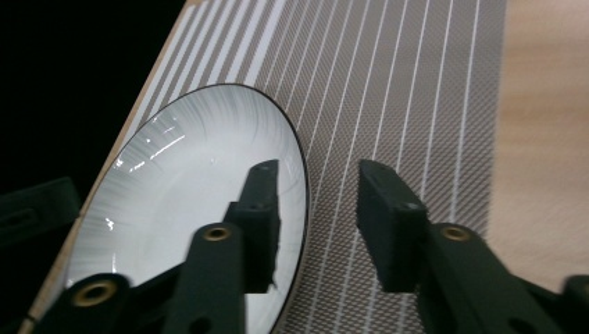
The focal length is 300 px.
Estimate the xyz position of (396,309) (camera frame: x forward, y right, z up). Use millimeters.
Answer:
(120, 41, -57)

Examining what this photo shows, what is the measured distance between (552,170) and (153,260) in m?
0.220

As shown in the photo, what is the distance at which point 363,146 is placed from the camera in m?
0.156

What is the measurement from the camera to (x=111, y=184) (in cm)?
21.8

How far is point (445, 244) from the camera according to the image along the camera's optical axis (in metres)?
0.064

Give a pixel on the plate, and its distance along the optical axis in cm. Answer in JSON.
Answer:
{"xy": [188, 167], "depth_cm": 22.3}

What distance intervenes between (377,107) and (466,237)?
0.106 m

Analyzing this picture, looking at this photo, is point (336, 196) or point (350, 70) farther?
point (350, 70)

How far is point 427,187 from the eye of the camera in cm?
13.2

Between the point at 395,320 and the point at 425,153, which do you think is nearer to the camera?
the point at 395,320

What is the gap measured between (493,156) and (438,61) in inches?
2.30

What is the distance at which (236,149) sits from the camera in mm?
195

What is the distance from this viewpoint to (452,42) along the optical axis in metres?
0.154

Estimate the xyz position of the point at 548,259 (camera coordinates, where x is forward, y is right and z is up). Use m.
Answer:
(0.103, 0.087, -0.032)

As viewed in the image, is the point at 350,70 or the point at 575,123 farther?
the point at 350,70

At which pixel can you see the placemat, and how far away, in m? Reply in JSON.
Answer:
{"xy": [388, 84], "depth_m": 0.164}

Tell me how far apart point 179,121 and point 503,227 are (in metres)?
0.196

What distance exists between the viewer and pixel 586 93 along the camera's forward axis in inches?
4.57

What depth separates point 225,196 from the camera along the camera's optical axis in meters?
0.190
